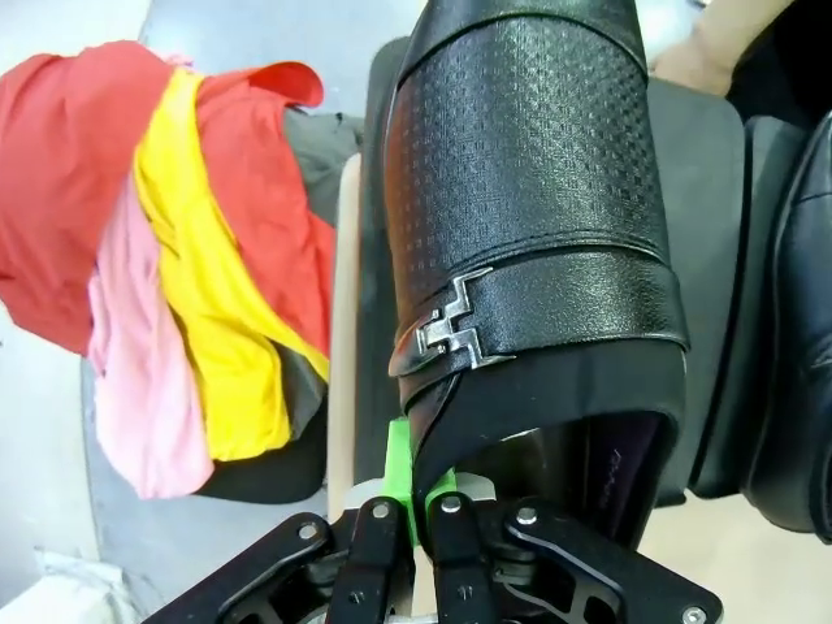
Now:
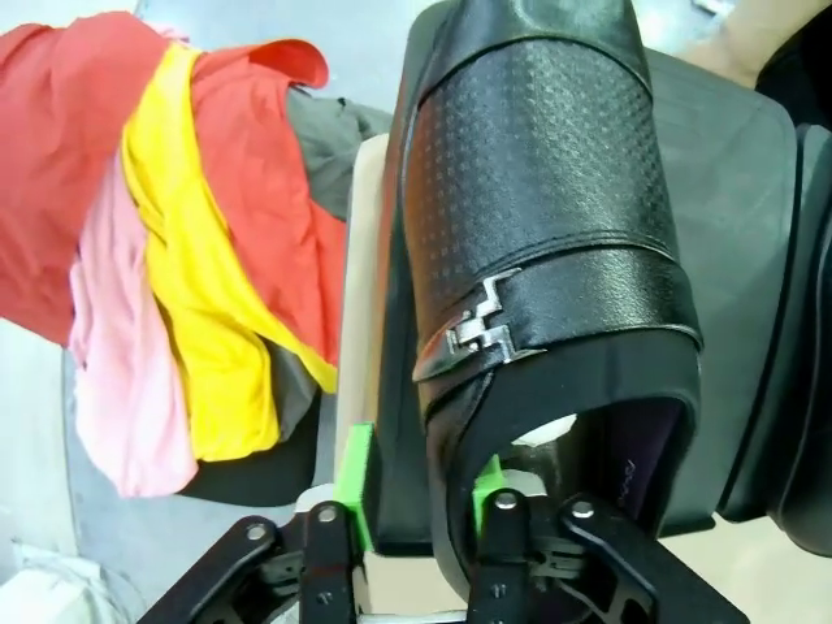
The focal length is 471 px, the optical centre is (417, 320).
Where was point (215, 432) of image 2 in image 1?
[230, 433]
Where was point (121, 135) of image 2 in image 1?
[133, 157]
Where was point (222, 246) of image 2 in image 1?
[231, 256]
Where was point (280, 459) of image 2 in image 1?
[291, 457]
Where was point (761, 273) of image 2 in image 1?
[711, 260]
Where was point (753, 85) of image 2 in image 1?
[727, 83]
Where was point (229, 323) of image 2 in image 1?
[241, 328]
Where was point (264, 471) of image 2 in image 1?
[276, 469]
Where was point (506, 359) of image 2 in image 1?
moved
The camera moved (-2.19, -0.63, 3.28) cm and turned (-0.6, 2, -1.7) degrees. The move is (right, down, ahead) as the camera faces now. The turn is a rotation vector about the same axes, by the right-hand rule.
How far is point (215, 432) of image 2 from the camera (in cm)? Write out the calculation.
In image 1: (230, 433)
Lens distortion: too large to triangulate
Depth by eye ≈ 68.0 cm
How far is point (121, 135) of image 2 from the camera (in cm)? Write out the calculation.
In image 1: (133, 157)
Lens distortion: too large to triangulate
Depth by eye ≈ 39.9 cm
